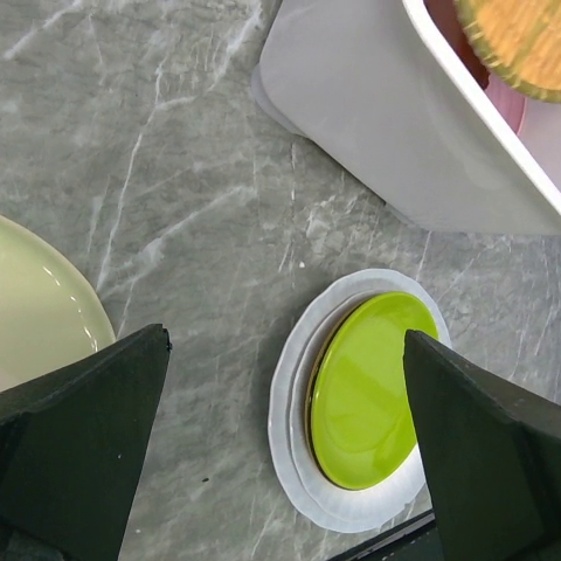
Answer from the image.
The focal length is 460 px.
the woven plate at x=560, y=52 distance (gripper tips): 28 centimeters
